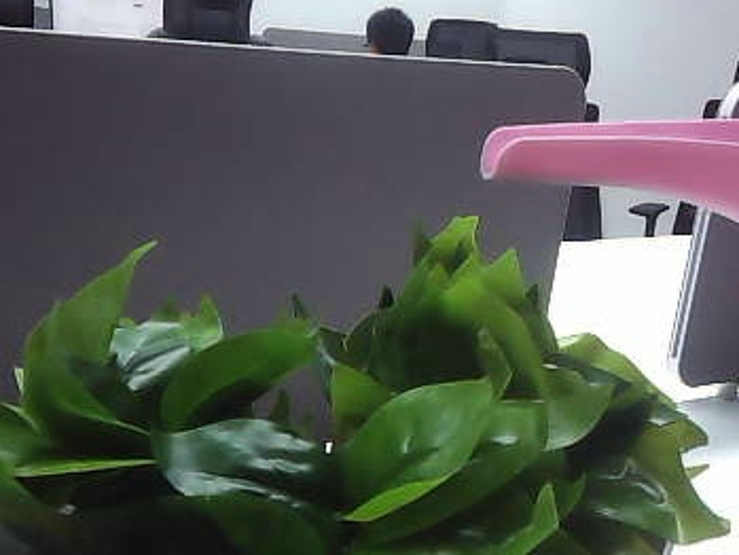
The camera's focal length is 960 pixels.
Input: Which has the larger depth value, the point at <373, 208> or the point at <651, 56>?
Output: point at <651, 56>
Input: What depth would a depth sensor at the camera report for the point at <418, 488>, in mm? Number only.
Output: 253
Input: Who is nearer to the camera, the point at <636, 64> or the point at <394, 170>?
Output: point at <394, 170>
Input: Of the two, the point at <20, 92> and the point at <511, 198>, which one is farther back?
Output: point at <511, 198>
